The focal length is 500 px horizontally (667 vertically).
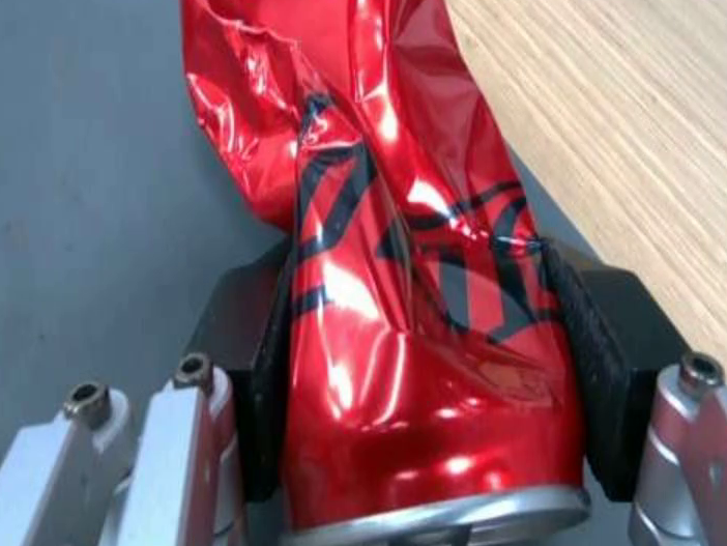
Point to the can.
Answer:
(399, 285)

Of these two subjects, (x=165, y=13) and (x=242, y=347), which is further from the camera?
(x=165, y=13)

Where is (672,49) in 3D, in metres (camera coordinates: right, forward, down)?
(0.143, 0.224, -0.078)

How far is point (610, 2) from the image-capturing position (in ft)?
0.74

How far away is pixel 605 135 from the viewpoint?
185 mm

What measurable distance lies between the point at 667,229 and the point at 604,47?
7.1 centimetres

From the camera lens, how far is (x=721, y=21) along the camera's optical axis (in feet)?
0.81

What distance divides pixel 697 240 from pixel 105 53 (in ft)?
0.67

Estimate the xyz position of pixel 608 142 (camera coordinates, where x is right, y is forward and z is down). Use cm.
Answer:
(9.2, 18.4, -3.7)

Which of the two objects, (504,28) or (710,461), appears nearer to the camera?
(710,461)

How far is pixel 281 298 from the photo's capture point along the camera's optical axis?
0.331 ft

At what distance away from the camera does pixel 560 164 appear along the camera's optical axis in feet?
0.57

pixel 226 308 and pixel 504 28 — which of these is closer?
pixel 226 308

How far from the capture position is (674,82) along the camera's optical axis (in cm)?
21.3

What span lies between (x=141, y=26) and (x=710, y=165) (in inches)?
8.44

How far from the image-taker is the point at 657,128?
196 mm

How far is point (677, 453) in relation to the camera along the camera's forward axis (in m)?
0.08

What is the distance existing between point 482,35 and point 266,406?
148 mm
